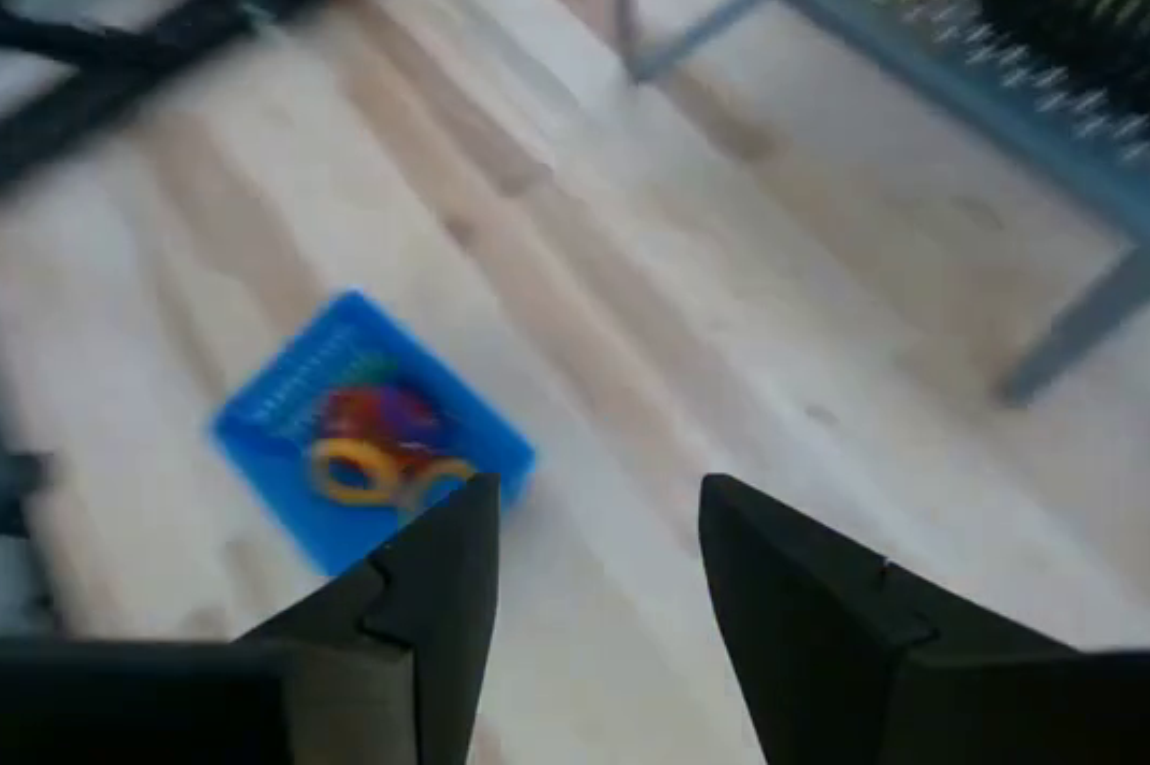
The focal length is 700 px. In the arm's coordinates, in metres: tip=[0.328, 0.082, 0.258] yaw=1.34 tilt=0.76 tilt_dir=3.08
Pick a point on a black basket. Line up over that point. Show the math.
Black basket: at (1133, 41)
Going straight down, the gripper lands at: (642, 614)
Offset right in the picture ~ 0.178 m
Offset up in the picture ~ 0.171 m
Picture right, in the arm's axes = (cos(yaw), sin(yaw)) = (cos(1.34), sin(1.34)) = (0.229, 0.973)
Picture up, in the arm's axes = (-sin(yaw), cos(yaw)) = (-0.973, 0.229)
Move = offset right * picture right + offset up * picture up = 0.178 * (0.229, 0.973) + 0.171 * (-0.973, 0.229) = (-0.126, 0.212) m
Target = tip + move = (0.328, 0.082) + (-0.126, 0.212) = (0.202, 0.294) m
Length of the move = sqrt((-0.126)**2 + 0.212**2) = 0.247 m
Lined up before moving (within 0.02 m)? 0.247 >= 0.02, so no
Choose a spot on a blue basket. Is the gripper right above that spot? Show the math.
Blue basket: at (265, 420)
Going straight down, the gripper lands at: (642, 614)
Offset right in the picture ~ -0.211 m
Offset up in the picture ~ 0.107 m
Picture right, in the arm's axes = (cos(yaw), sin(yaw)) = (cos(1.34), sin(1.34)) = (0.229, 0.973)
Picture up, in the arm's axes = (-sin(yaw), cos(yaw)) = (-0.973, 0.229)
Move = offset right * picture right + offset up * picture up = -0.211 * (0.229, 0.973) + 0.107 * (-0.973, 0.229) = (-0.152, -0.181) m
Target = tip + move = (0.328, 0.082) + (-0.152, -0.181) = (0.176, -0.099) m
Length of the move = sqrt((-0.152)**2 + (-0.181)**2) = 0.236 m
Lined up (within 0.02 m)? 0.236 >= 0.02, so no
